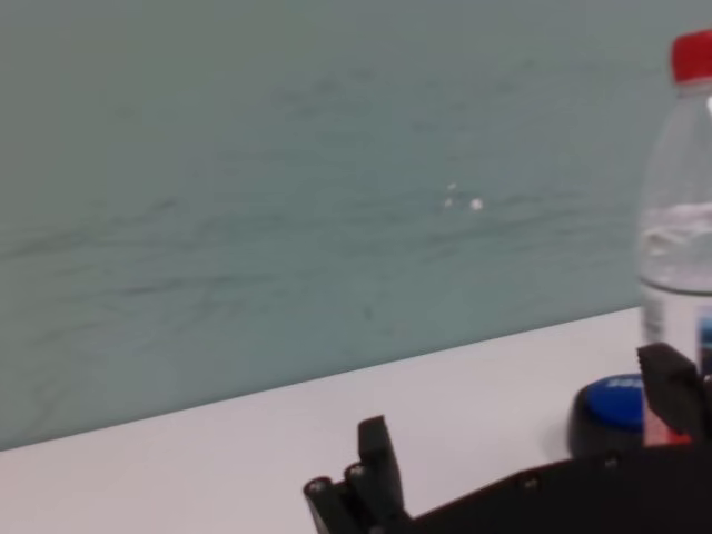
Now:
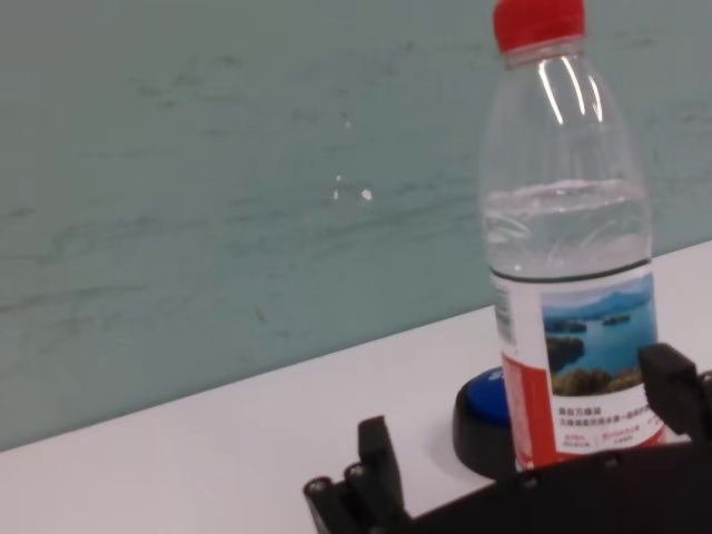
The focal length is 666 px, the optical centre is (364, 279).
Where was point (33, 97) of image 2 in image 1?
[190, 98]
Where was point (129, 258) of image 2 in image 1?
[259, 250]
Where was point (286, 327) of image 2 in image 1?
[392, 324]
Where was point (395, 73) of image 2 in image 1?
[514, 89]
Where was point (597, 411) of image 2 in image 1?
out of view
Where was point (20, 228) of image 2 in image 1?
[168, 216]
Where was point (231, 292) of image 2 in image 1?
[346, 287]
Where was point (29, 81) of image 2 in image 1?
[188, 83]
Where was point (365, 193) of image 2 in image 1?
[475, 201]
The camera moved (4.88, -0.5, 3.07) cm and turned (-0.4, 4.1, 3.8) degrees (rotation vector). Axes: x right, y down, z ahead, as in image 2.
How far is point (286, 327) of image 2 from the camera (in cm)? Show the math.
In image 1: (392, 324)
Lens distortion: small
With the camera's turn undone = (392, 324) rotated by (0.4, -4.1, -3.8) degrees = (347, 319)
Disparity in x = 347 - 286 = 61 px
Pixels from centre = 347 - 364 = -17 px
Depth = (focal length * move right - pixels from centre * move ahead) / disparity = (666 * 4.88 - (-17) * 3.07) / 61 = (3250.08 - (-52.19)) / 61 = 3302.27 / 61 = 54.1 cm
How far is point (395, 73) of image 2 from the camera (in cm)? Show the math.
In image 1: (514, 89)
Lens distortion: small
With the camera's turn undone = (514, 89) rotated by (0.4, -4.1, -3.8) degrees = (452, 79)
Disparity in x = 452 - 395 = 57 px
Pixels from centre = 452 - 364 = 88 px
Depth = (focal length * move right - pixels from centre * move ahead) / disparity = (666 * 4.88 - 88 * 3.07) / 57 = (3250.08 - 270.16) / 57 = 2979.92 / 57 = 52.3 cm
